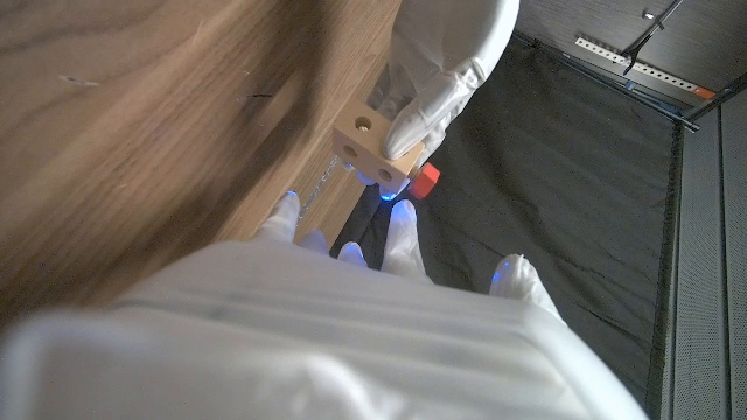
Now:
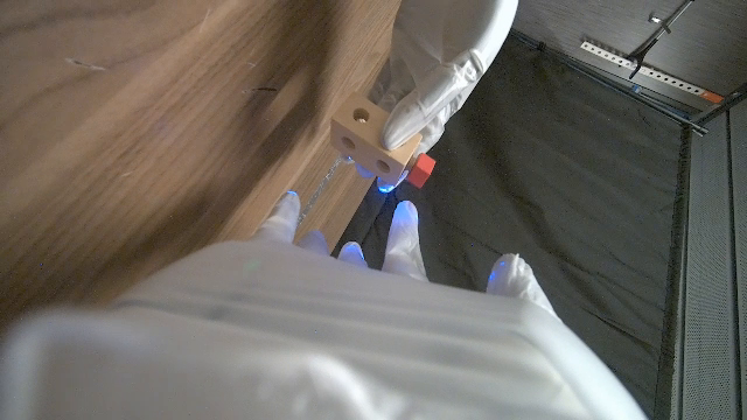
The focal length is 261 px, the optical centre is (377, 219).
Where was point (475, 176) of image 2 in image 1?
[471, 174]
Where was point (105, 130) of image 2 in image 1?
[100, 144]
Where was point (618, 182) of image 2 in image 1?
[611, 179]
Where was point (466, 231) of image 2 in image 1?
[462, 229]
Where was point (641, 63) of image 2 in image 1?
[635, 59]
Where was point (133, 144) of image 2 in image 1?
[128, 156]
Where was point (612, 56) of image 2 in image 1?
[606, 52]
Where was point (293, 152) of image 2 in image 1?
[289, 156]
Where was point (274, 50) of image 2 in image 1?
[268, 57]
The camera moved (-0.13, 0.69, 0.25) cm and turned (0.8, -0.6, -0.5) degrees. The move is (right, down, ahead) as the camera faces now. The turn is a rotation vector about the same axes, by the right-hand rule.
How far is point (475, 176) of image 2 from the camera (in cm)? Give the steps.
In image 1: (471, 174)
Lens distortion: small
With the camera's turn undone = (471, 174) rotated by (-0.8, 0.6, 0.5) degrees = (474, 178)
Shift in y = 178 - 176 = 2 px, too small to triangulate
Depth by eye ≈ 72.8 cm
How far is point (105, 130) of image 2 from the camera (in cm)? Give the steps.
In image 1: (100, 144)
Lens distortion: small
With the camera's turn undone = (100, 144) rotated by (-0.8, 0.6, 0.5) degrees = (107, 146)
Shift in y = 146 - 130 = 16 px
Pixels from centre = 146 - 219 = -73 px
Depth = (focal length * move down - pixels from centre * move ahead) / shift = (261 * 0.69 - (-73) * 0.25) / 16 = (180.09 - (-18.25)) / 16 = 198.34 / 16 = 12.4 cm
